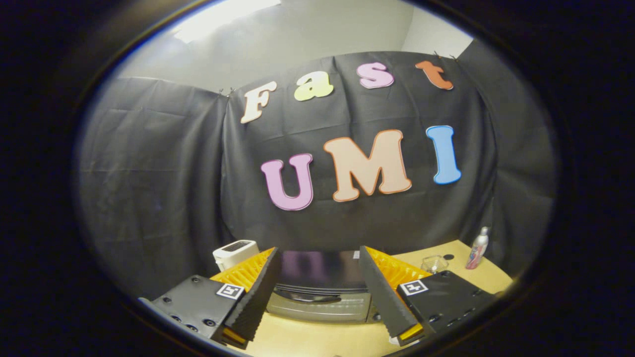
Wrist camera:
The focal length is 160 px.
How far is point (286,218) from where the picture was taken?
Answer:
0.81m.
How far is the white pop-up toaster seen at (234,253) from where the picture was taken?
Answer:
0.53m.
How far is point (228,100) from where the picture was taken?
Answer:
0.96m.
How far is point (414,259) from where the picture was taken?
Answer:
0.56m.
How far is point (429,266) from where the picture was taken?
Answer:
0.42m.
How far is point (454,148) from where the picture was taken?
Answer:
0.55m.
